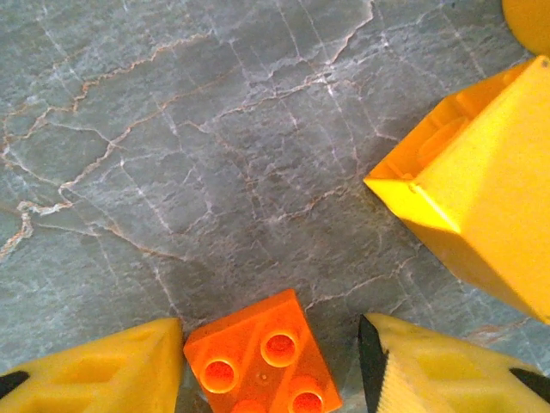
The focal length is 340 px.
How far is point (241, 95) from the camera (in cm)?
8.8
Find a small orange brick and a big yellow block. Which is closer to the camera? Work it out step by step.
Small orange brick: pixel (262, 362), depth: about 8.3 cm
Big yellow block: pixel (481, 198), depth: about 6.0 cm
Depths: 6.0 < 8.3
Closer: big yellow block
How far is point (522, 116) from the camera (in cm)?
5.9
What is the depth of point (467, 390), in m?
0.057
